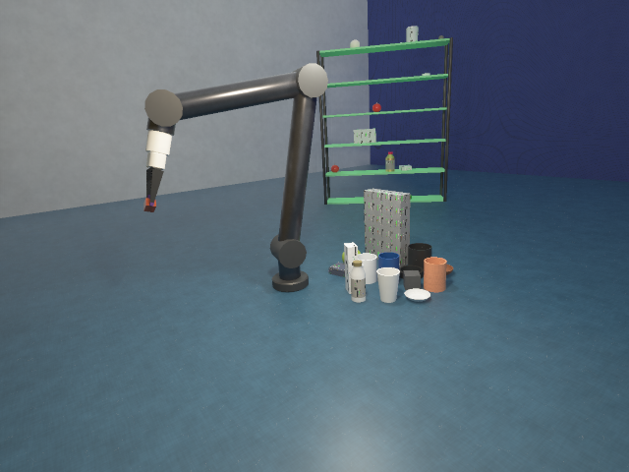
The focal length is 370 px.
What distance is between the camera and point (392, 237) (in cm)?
150.6

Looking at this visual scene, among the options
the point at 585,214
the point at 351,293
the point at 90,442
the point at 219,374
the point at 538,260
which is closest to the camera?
the point at 90,442

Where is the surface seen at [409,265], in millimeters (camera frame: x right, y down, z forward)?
(375, 115, 1478)

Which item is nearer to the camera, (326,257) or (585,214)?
(326,257)

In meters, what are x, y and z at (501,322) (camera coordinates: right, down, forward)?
(0.533, 0.245, 1.066)

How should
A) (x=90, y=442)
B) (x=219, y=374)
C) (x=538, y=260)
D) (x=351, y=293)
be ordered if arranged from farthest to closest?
(x=538, y=260) > (x=351, y=293) > (x=219, y=374) > (x=90, y=442)

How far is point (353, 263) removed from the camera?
47.96 inches

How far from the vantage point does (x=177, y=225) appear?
2422 mm

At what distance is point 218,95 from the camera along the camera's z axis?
44.88 inches

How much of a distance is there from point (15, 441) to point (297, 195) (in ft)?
3.081

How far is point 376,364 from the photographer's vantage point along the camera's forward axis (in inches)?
35.99

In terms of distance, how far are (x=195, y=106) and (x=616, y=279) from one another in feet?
4.934

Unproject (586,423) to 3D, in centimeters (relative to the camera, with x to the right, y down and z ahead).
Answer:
(51.2, 35.3, 70.5)

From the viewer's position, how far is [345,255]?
128.9 cm

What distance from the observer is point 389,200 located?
1.475 meters

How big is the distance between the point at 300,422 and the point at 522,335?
2.096ft

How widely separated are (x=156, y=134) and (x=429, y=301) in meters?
0.991

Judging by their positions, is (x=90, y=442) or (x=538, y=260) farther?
(x=538, y=260)

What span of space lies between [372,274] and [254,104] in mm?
713

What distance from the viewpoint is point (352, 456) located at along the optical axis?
0.665 m

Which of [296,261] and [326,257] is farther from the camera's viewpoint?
[326,257]

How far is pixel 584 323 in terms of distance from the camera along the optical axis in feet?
3.396

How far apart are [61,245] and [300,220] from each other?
1.616 m
